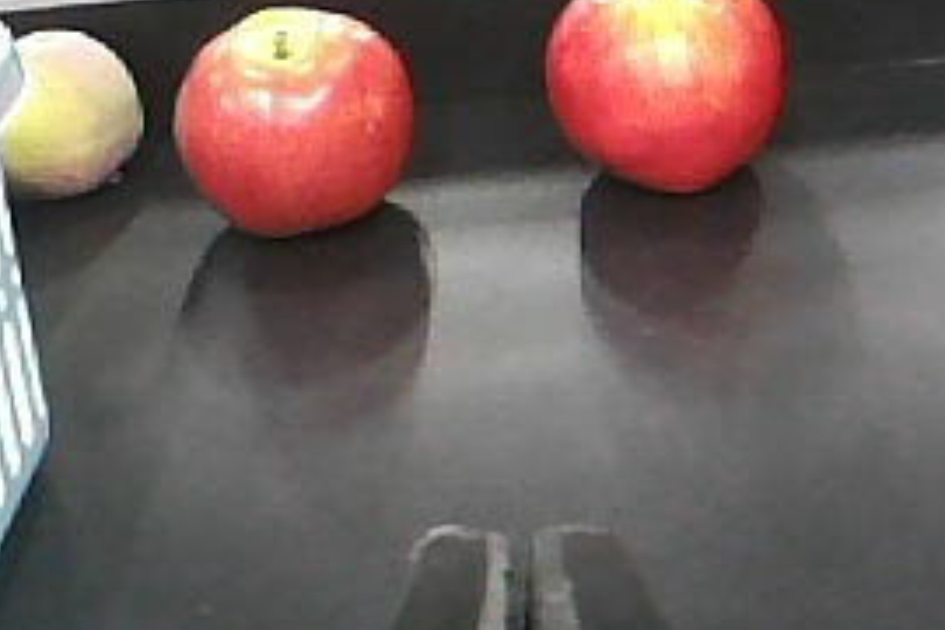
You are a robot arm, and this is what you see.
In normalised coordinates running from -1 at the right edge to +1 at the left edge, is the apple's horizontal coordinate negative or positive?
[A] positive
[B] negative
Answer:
[A]
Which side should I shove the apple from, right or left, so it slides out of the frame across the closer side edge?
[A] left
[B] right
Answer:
[B]
